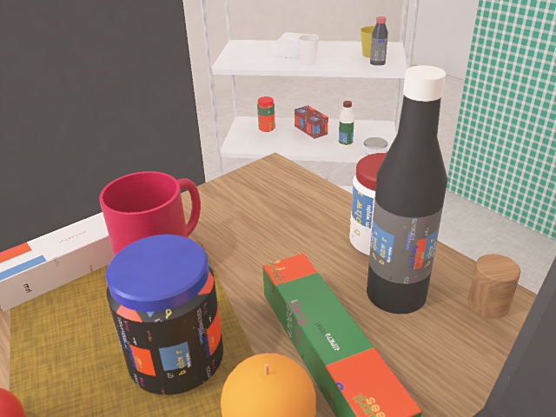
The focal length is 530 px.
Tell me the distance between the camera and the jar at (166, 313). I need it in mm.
394
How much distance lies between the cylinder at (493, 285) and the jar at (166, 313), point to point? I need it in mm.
293
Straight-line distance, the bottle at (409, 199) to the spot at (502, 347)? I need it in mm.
166
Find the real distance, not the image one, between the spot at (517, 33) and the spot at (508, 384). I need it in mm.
1657
